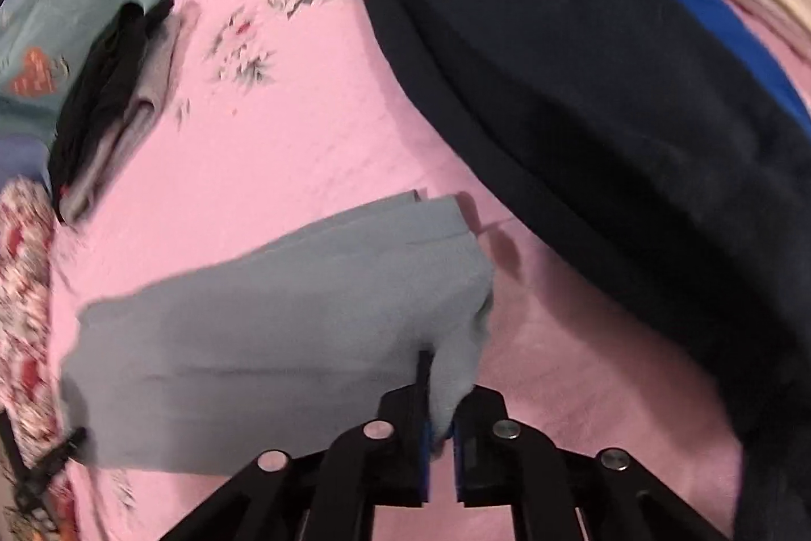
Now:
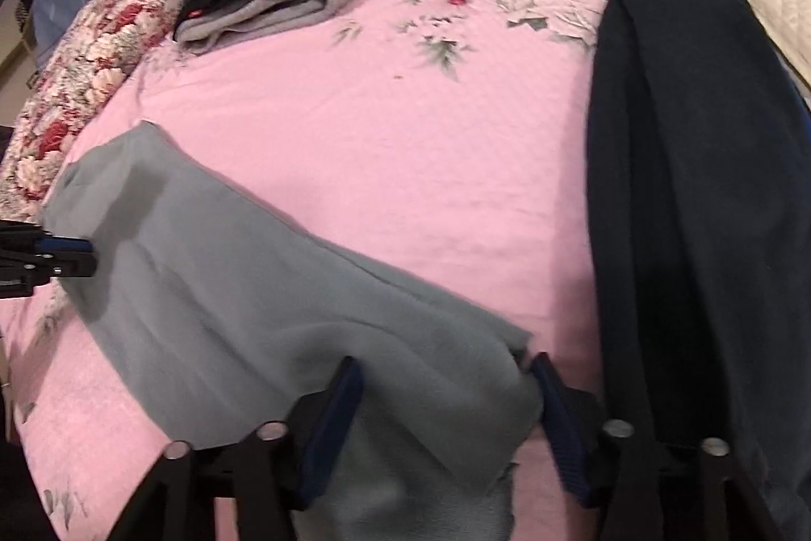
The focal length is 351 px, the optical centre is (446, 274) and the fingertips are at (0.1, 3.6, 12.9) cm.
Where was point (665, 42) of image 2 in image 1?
out of view
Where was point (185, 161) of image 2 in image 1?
[136, 296]
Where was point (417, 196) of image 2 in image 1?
[293, 174]
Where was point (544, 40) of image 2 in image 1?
[320, 6]
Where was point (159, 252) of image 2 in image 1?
[161, 366]
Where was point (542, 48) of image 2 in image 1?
[322, 12]
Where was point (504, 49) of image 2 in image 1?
[295, 34]
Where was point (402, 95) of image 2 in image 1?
[245, 121]
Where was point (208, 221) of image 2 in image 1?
[181, 317]
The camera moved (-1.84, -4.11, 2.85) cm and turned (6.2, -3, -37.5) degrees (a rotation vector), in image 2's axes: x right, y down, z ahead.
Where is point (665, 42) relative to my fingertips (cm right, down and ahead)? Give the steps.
Match in image 1: out of view, so can't triangulate
Depth by eye ≈ 17.9 cm
Right of the camera ≈ 16.3 cm
Down from the camera ≈ -17.2 cm
From the fingertips = (right, down, depth) - fingertips = (16.3, -17.2, 17.9) - (0.1, 3.6, 12.9) = (16.2, -20.8, 5.0) cm
Between the fingers? no
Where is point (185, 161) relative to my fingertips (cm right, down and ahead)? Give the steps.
Match in image 1: (136, 296)
Lens distortion: too large to triangulate
Depth by eye ≈ 18.3 cm
Right of the camera ≈ -18.1 cm
Down from the camera ≈ -7.8 cm
From the fingertips = (right, down, depth) - fingertips = (-18.1, -7.8, 18.3) - (0.1, 3.6, 12.9) = (-18.2, -11.4, 5.4) cm
Between the fingers? no
